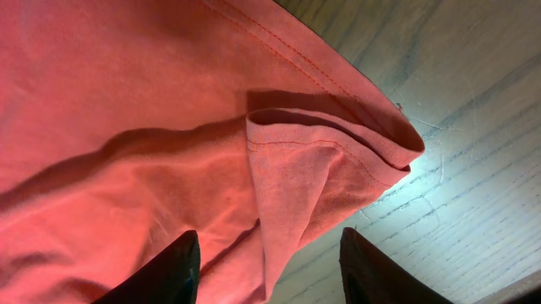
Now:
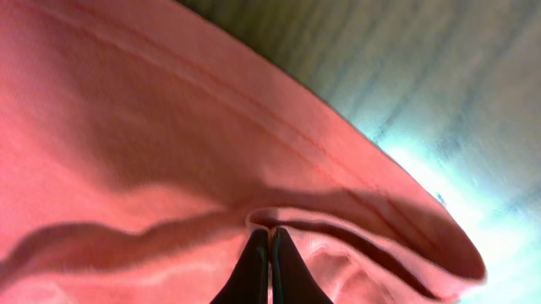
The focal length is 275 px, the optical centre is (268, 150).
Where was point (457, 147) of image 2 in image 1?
[406, 78]
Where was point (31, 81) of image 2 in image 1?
[129, 25]
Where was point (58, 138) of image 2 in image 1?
[142, 66]
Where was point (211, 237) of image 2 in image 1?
[239, 138]
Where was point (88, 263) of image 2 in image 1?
[155, 156]
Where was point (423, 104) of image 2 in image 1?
[383, 46]
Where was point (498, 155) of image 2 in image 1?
[434, 85]
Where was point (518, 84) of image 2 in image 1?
[445, 33]
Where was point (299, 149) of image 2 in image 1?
[300, 76]
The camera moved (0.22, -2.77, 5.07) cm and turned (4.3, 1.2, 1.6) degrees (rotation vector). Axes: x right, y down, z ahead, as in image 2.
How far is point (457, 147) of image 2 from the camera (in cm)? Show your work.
Match in image 1: (406, 78)
Lens distortion: small
With the camera's turn undone = (406, 78) rotated by (-4.3, -1.2, -1.6) degrees = (395, 97)
Parallax in x = 395 - 457 = -62 px
Pixels from centre = 395 - 268 = 127 px
Depth = (focal length × move right - pixels from centre × move ahead) / parallax = (275 × 0.22 - 127 × 5.07) / (-62) = (60.5 - 643.89) / (-62) = -583.39 / (-62) = 9.4 cm
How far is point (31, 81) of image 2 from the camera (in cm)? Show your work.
Match in image 1: (129, 25)
Lens distortion: small
With the camera's turn undone = (129, 25) rotated by (-4.3, -1.2, -1.6) degrees = (123, 52)
Parallax in x = 123 - 31 = 92 px
Pixels from centre = 123 - 268 = -145 px
Depth = (focal length × move right - pixels from centre × move ahead) / parallax = (275 × 0.22 - (-145) × 5.07) / 92 = (60.5 - (-735.15)) / 92 = 795.65 / 92 = 8.6 cm
